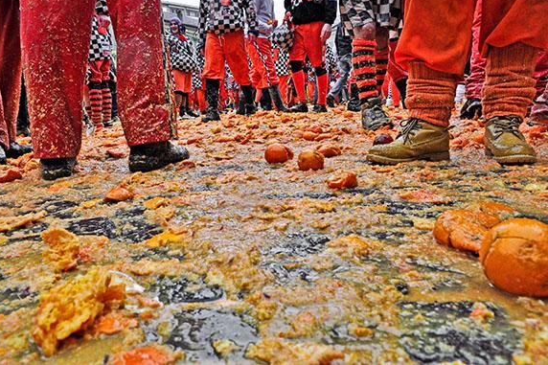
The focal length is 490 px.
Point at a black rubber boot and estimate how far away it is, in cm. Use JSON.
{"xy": [155, 156], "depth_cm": 166.9}
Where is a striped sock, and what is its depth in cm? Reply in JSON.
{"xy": [365, 67], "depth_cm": 249.5}
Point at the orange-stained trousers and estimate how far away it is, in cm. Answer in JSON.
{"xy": [226, 55], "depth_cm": 411.9}
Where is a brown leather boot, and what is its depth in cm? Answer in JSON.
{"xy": [413, 144], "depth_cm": 156.5}
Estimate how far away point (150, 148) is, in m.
1.664
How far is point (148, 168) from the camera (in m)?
1.660
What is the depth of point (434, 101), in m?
1.563
